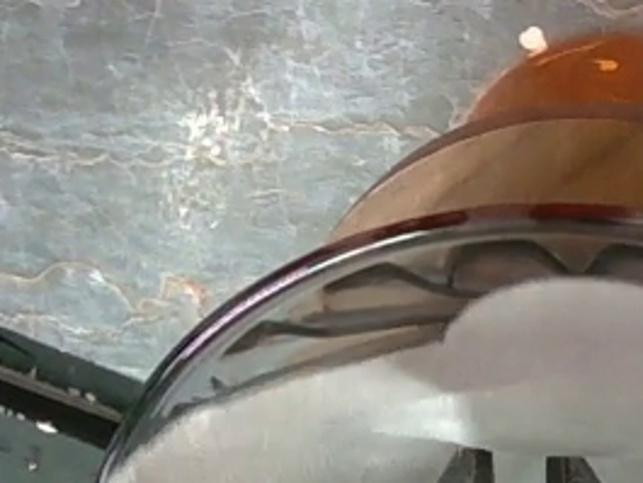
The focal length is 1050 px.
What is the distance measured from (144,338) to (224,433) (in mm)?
245

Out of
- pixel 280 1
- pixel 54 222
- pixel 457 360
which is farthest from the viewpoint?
pixel 54 222

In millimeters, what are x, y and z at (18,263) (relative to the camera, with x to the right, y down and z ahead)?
(-91, 8, 350)

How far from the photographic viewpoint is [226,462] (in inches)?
4.27

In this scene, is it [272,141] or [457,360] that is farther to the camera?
[272,141]

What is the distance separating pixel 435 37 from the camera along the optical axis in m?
0.29

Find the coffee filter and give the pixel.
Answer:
(600, 421)

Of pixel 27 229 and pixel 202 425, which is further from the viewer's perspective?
pixel 27 229

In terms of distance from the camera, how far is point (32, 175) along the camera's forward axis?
1.107ft

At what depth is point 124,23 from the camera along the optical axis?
0.31 meters

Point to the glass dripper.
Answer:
(309, 311)

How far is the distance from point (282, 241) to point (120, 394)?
0.08 m

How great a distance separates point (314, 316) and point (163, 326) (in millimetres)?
244

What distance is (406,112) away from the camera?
0.30m

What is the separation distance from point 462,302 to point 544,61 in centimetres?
18.6

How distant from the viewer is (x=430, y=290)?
0.10 meters

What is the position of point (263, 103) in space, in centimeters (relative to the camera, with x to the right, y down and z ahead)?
(-1.4, -3.8, 30.8)

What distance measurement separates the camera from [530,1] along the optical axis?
277mm

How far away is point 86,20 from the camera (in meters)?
0.32
